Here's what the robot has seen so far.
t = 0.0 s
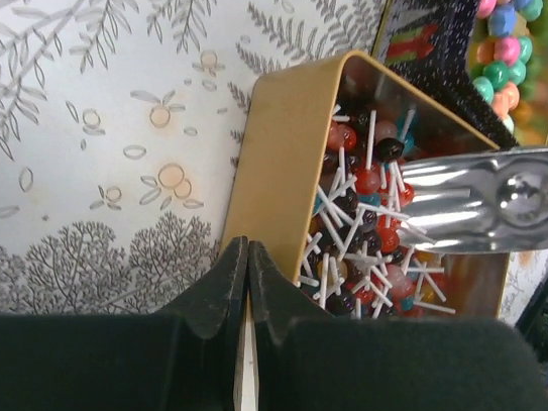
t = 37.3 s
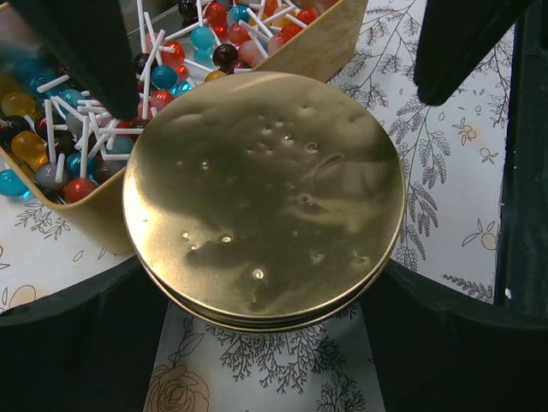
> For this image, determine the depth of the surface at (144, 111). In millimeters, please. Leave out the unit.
171
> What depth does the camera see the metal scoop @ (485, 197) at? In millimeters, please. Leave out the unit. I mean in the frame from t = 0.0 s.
224
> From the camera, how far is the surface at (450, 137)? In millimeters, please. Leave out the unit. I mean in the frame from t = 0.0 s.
223
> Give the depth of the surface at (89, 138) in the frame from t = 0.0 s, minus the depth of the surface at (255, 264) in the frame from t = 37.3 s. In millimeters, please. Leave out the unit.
51
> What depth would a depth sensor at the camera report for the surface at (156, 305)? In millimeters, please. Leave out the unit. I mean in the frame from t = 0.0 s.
161
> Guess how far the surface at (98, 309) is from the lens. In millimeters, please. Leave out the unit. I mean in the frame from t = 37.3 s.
83
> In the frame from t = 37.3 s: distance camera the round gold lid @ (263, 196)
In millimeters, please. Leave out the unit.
93
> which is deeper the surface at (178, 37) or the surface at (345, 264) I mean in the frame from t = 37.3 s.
surface at (178, 37)
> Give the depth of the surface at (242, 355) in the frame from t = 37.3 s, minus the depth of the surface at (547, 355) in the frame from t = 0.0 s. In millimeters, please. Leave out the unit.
-310
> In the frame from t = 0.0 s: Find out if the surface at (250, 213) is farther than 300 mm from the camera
no
